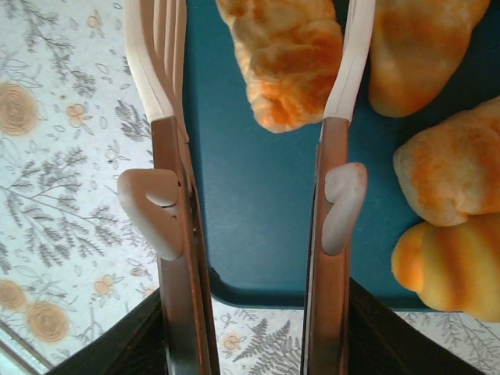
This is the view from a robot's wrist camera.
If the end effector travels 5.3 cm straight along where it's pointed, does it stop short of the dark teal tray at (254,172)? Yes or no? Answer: Yes.
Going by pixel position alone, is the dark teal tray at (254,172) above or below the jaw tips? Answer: Above.
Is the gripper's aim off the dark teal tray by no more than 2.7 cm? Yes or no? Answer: Yes.
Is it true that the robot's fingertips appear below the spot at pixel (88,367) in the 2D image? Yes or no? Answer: No.
